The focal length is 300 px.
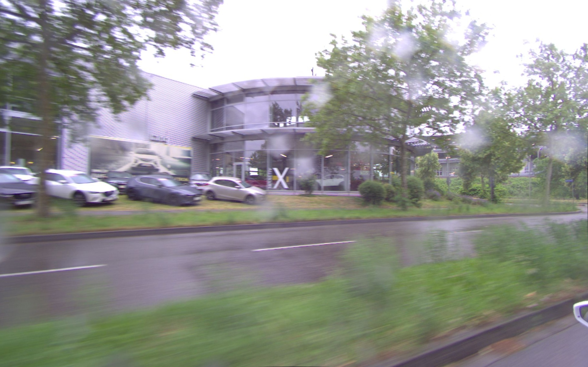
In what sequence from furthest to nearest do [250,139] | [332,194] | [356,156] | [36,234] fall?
[356,156] > [250,139] > [332,194] > [36,234]

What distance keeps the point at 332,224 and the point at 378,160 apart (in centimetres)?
3255

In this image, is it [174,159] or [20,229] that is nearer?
[20,229]

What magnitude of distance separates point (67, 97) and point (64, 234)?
6.97 metres

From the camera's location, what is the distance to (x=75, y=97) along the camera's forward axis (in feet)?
38.4

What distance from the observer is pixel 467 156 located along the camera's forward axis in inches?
1277

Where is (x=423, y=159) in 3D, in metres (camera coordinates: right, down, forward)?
(24.95, -4.92, 59.04)

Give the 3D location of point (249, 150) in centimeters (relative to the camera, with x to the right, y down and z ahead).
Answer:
(-506, -372, 3272)

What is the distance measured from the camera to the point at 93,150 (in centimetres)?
2245

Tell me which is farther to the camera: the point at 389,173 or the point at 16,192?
the point at 389,173

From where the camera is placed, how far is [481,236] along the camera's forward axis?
5.59 meters

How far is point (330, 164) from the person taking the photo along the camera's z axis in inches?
2051

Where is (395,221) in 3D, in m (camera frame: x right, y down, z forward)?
(4.23, 1.45, 12.82)

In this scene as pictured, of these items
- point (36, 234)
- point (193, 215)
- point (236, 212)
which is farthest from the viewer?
point (236, 212)

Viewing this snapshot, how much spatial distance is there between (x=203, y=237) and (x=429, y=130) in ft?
50.3

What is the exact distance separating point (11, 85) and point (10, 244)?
7.00 meters

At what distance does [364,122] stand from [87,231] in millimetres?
14401

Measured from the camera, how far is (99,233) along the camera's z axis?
8.01 meters

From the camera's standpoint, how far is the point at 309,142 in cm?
1488

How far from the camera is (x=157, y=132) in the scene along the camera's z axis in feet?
84.6

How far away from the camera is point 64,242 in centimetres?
767

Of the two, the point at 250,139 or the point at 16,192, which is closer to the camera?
the point at 16,192

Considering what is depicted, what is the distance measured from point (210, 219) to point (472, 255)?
7.49 metres
